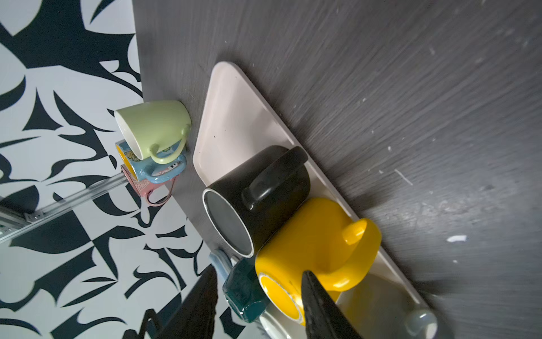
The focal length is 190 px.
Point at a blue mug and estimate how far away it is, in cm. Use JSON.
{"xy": [144, 168], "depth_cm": 37.9}
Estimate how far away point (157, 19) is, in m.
0.29
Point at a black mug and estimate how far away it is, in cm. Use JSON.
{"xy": [255, 198], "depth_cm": 15.9}
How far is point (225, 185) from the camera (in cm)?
17.5
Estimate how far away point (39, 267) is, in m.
0.59
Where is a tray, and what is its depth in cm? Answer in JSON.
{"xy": [241, 126], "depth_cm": 26.3}
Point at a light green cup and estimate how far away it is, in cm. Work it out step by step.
Location: (155, 124)
Edges: (126, 140), (191, 123)
Apparent size = √((191 − 126)² + (140 − 123)²) = 67 px
Physical size ≈ 12.2 cm
Depth = focal length × physical size ÷ apparent size = 190 × 12.2 ÷ 67 = 34.6 cm
